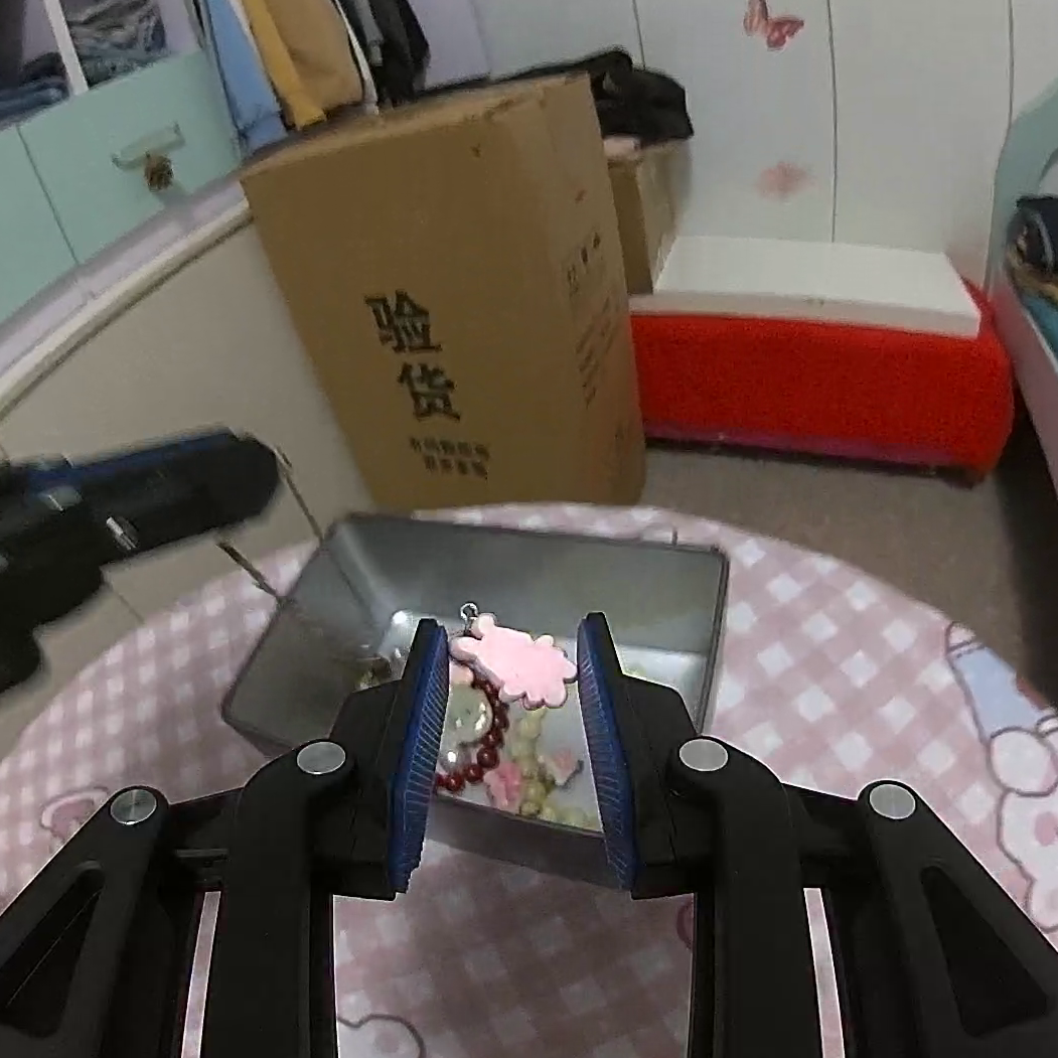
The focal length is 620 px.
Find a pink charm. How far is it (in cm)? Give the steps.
Location: (531, 669)
Opposite edges: (473, 621), (564, 701)
Size in the image = √((564 − 473)² + (701 − 621)²) = 121 px
True size ≈ 2.7 cm
Depth = focal length × true size ÷ size in the image = 620 × 2.7 ÷ 121 = 13.8 cm
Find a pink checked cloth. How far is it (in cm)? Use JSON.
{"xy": [497, 997], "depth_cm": 15.2}
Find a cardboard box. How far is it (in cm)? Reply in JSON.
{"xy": [643, 179], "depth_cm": 101.7}
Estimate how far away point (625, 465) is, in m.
1.174
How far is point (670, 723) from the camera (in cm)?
8.9
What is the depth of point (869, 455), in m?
1.135
